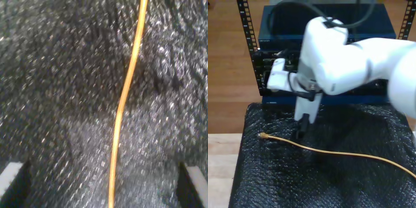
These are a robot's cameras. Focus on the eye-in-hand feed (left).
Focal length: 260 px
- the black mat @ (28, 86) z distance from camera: 10.5 inches.
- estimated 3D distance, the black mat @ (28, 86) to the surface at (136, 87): 4.3 inches.
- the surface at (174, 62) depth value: 10.4 inches.
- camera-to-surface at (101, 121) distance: 10.9 inches.
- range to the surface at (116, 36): 10.2 inches.
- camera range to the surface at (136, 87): 10.6 inches.
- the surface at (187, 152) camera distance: 11.2 inches.
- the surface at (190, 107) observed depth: 10.8 inches.
